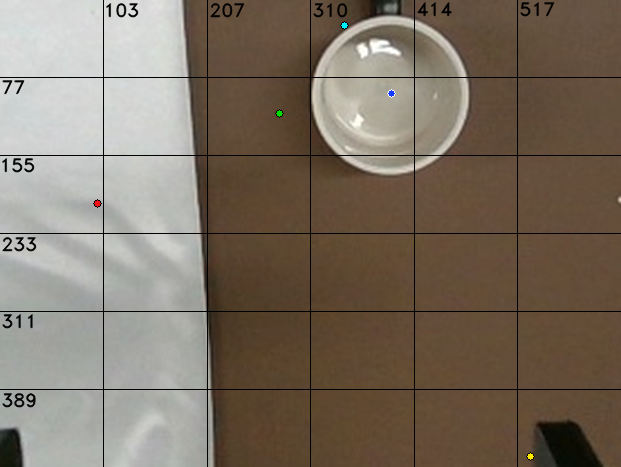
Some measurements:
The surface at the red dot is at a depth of 24.4 inches.
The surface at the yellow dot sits 25.5 inches from the camera.
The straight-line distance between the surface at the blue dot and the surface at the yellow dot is 11.2 inches.
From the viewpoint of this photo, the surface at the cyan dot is 23.0 inches away.
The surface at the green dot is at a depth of 23.7 inches.
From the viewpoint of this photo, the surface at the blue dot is 23.2 inches away.
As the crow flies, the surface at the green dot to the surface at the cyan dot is 3.0 inches.
